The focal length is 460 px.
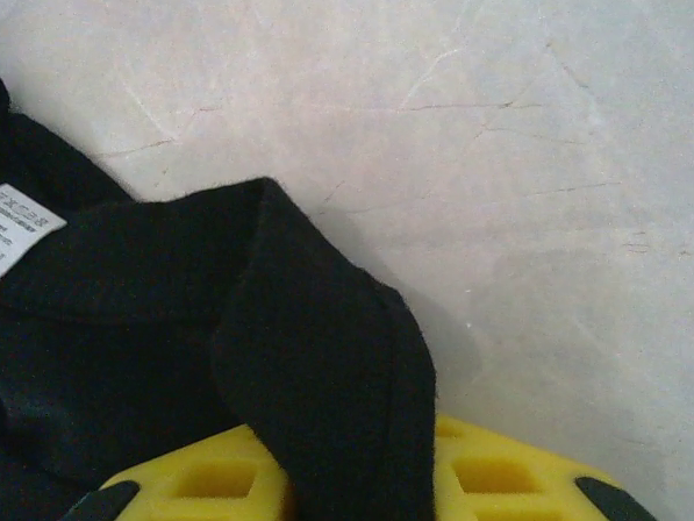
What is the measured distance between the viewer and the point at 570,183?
0.301 feet

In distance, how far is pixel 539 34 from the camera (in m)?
0.096

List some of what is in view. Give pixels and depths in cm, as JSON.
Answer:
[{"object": "small white label", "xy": [14, 229], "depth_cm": 12.1}]

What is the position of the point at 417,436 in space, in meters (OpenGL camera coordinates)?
(0.011, -0.027, -0.070)

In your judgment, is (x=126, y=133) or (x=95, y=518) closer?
(x=95, y=518)

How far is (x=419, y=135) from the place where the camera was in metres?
0.104

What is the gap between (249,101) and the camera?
121 mm

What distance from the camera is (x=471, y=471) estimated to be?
0.072m

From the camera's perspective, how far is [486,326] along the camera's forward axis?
0.095 m

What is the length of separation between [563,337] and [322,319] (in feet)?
0.158

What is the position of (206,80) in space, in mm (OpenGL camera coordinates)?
(-39, 50, -127)

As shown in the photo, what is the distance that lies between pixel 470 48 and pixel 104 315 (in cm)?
10.5

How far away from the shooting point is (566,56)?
9.4cm

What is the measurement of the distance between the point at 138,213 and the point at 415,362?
8.0 cm

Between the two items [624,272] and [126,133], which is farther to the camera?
[126,133]

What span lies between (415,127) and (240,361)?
65mm

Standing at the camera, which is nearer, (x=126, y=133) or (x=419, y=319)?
(x=419, y=319)

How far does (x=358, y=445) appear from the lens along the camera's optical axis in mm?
68
